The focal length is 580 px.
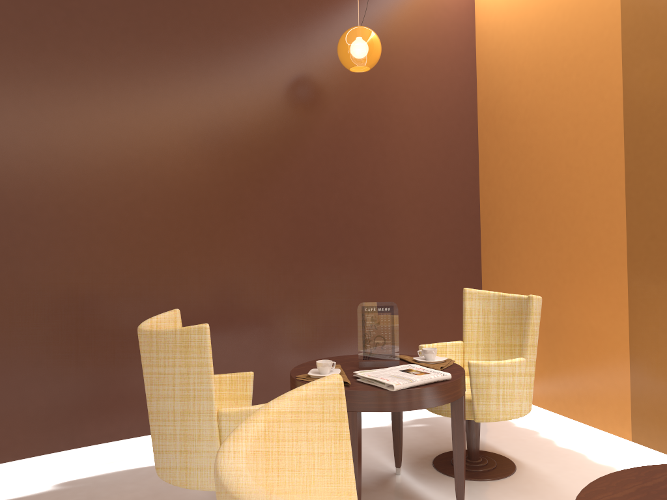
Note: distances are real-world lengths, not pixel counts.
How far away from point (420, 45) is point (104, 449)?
3799mm

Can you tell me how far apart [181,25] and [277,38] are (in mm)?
698

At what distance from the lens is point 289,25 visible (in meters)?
4.28

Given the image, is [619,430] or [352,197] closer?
[619,430]

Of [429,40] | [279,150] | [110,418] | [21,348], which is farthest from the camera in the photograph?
[429,40]

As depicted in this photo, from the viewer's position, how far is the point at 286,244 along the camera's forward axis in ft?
14.0

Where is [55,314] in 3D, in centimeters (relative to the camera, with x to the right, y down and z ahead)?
(-169, 39, 352)

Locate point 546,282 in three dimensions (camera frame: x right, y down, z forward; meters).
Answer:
(1.52, 0.23, 4.11)

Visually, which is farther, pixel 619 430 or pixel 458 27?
pixel 458 27

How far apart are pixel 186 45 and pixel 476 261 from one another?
9.23 feet

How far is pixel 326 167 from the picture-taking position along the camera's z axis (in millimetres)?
4385

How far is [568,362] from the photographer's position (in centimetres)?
392

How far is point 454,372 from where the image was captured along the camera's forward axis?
2792mm

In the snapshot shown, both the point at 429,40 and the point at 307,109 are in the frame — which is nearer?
the point at 307,109

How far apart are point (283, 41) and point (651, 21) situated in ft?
7.86

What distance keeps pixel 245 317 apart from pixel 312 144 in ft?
4.51

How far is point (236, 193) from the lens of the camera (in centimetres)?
410

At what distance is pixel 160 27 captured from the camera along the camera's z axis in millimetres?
3868

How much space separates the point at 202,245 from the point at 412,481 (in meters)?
2.04

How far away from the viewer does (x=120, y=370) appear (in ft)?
12.2

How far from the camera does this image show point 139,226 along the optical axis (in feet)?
12.4

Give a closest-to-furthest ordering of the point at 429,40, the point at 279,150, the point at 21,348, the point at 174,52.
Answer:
the point at 21,348 < the point at 174,52 < the point at 279,150 < the point at 429,40

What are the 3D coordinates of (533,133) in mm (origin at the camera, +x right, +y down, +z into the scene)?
(1457, -846, 4202)
